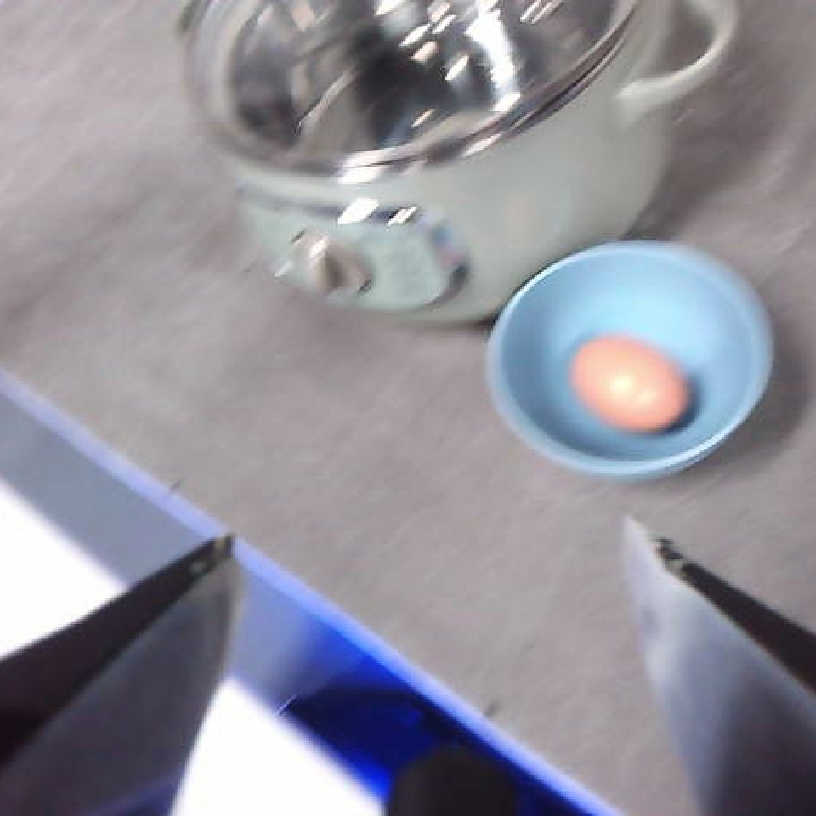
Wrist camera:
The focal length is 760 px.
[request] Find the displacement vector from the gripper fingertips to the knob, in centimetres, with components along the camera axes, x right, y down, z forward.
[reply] (-5.1, -9.3, 23.7)
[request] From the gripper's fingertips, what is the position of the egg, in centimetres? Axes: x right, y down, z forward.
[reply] (8.7, -3.7, 22.5)
